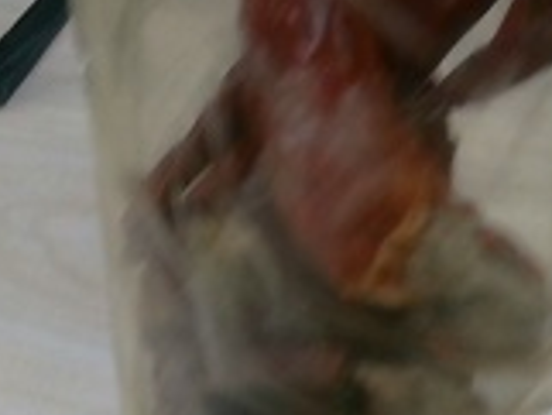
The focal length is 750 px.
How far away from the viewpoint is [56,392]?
157 mm

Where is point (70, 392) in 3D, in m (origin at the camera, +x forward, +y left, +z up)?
(0.157, 0.045, -0.040)

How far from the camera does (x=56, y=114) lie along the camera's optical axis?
227 millimetres

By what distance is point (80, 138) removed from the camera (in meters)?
0.22

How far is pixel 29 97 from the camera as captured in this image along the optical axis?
0.23 meters

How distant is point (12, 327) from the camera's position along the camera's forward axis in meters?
0.17

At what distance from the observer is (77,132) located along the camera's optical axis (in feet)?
0.73

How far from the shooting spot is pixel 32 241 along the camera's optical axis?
0.618 ft

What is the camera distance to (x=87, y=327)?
0.559ft

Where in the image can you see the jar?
[365,241]
